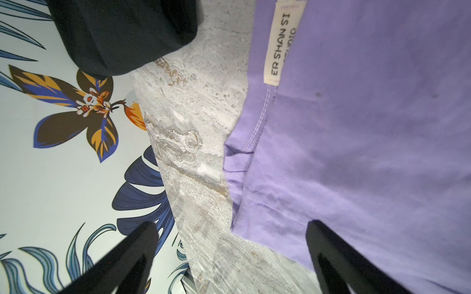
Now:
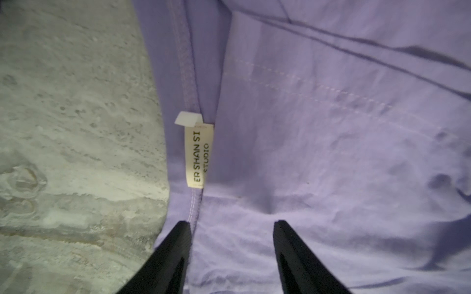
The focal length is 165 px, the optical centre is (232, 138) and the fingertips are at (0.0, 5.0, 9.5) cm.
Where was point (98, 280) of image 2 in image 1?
[221, 221]
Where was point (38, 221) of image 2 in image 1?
[195, 169]
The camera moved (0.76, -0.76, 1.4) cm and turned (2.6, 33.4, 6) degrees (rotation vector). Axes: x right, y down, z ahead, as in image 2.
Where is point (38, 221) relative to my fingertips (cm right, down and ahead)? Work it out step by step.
In image 1: (195, 169)
Lens distortion: small
Without the rotation = (195, 169) rotated by (-2.6, -33.4, -6) degrees = (66, 203)
Parallax in x = 66 - 38 = 28 px
Pixels from centre = 66 - 232 = -166 px
Depth = (focal length * move right - pixels from centre * move ahead) / parallax = (165 * 0.76 - (-166) * 1.4) / 28 = (125.4 - (-232.4)) / 28 = 357.8 / 28 = 12.8 cm
Right of the camera: about -15.0 cm
Down from the camera: about 6.1 cm
From the fingertips = (right, down, depth) - fingertips = (-15.0, 6.1, 12.8) - (0.0, 5.0, 9.5) = (-15.0, 1.1, 3.3) cm
Between the fingers? no
